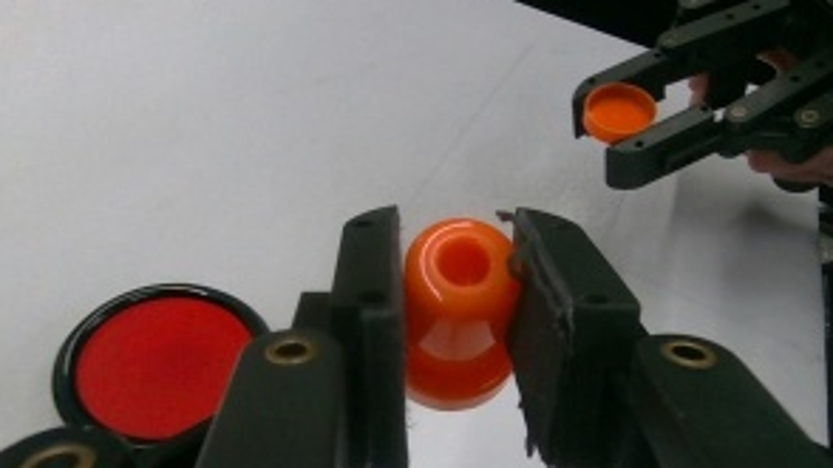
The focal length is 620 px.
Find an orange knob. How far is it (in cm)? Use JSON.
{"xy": [460, 285], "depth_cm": 10.1}
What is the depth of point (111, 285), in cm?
22.9
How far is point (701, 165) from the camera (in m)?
0.358
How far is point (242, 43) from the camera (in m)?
0.354
